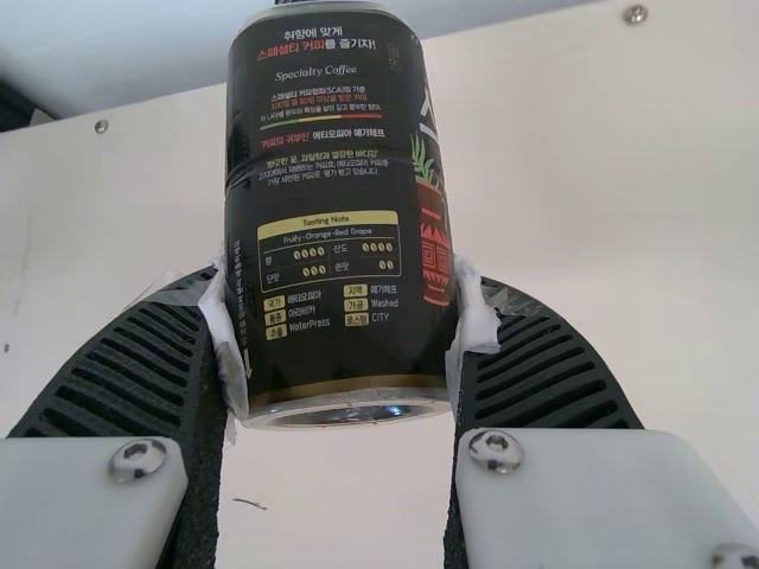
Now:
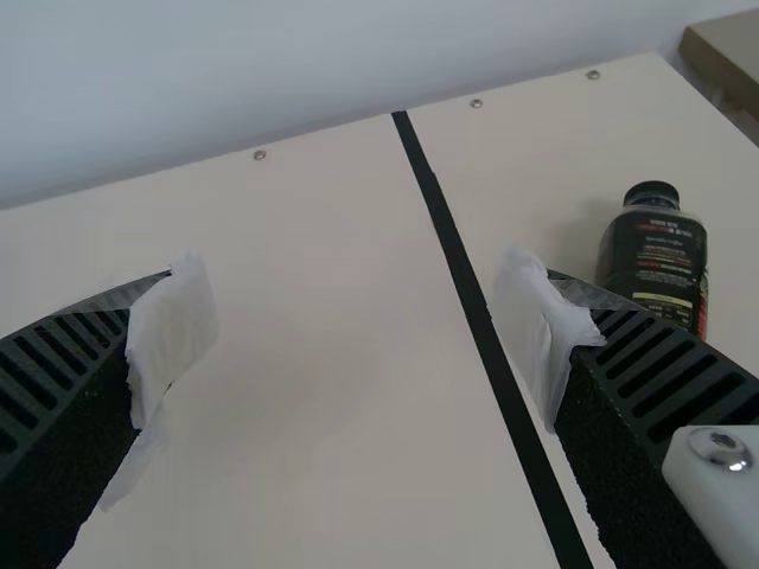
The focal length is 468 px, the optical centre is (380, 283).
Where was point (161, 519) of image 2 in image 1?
out of view
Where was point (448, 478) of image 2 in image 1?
out of view
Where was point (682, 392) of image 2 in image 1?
on the gripper
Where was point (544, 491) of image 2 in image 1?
out of view
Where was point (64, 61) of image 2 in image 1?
out of view
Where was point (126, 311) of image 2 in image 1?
on the gripper
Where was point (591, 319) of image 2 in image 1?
on the gripper
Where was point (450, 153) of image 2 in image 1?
out of view
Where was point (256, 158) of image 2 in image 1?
[631, 20]
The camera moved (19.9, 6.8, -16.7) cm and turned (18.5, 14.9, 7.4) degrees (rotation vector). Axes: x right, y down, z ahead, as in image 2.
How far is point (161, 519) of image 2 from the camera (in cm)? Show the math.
In image 1: out of view, so can't triangulate
Depth by eye ≈ 32.4 cm
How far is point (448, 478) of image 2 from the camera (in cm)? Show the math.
In image 1: out of view, so can't triangulate
Depth by eye ≈ 31.4 cm
